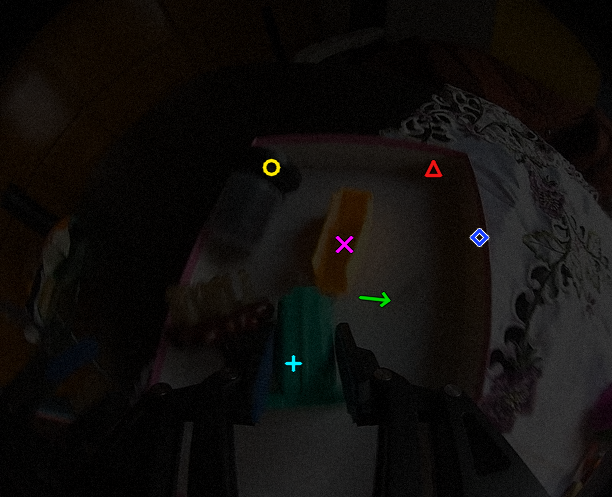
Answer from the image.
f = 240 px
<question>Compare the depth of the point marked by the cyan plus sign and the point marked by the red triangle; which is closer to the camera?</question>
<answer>point marked by the cyan plus sign</answer>
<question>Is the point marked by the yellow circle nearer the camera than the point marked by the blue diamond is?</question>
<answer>No</answer>
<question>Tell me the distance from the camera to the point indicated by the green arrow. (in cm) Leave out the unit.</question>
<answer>13.9</answer>
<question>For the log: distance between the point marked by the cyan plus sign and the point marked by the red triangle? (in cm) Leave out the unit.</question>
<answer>17.4</answer>
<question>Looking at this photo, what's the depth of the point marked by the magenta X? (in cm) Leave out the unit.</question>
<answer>13.7</answer>
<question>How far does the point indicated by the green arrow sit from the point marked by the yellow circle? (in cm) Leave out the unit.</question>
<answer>11.4</answer>
